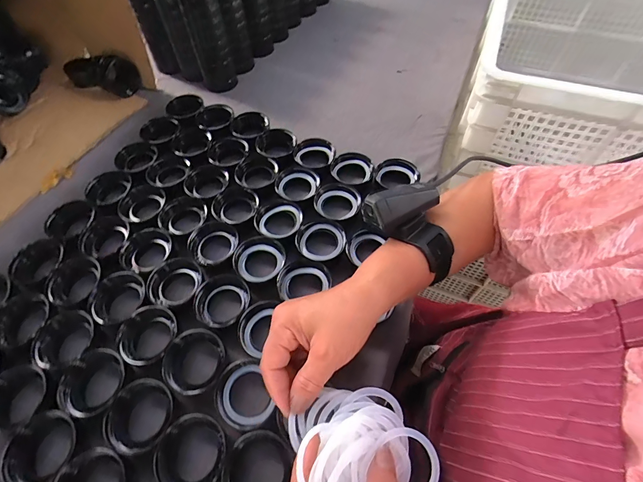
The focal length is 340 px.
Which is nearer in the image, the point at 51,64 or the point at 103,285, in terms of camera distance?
the point at 103,285

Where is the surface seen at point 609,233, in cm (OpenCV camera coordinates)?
(20.6, -0.6, 24.2)

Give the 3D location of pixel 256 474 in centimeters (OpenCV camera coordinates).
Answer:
(-6.5, 23.4, 33.8)

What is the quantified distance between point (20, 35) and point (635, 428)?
1.057 meters

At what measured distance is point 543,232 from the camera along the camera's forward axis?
29.3 centimetres

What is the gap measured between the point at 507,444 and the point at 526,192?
0.705 ft

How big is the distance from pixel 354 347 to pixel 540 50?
0.967 m

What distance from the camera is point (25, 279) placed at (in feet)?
1.459

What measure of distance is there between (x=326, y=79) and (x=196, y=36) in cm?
25.5

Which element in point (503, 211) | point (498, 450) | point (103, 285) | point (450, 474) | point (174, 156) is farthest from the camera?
point (174, 156)

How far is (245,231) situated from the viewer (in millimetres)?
491

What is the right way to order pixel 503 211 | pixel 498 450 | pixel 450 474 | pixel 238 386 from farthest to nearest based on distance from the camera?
pixel 238 386 > pixel 503 211 > pixel 450 474 > pixel 498 450

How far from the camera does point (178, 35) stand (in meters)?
0.651

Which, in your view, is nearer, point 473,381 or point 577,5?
point 473,381

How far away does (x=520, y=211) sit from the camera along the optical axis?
32.2 centimetres

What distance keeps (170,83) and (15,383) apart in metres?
0.592

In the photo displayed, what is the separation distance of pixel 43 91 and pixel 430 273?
833 millimetres

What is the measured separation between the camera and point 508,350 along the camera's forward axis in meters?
0.288

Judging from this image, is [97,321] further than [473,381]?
Yes

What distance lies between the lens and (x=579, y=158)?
22.71 inches

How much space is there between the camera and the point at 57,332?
398mm

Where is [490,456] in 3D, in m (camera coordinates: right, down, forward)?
(0.129, 0.165, 0.258)

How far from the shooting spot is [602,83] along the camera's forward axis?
863mm
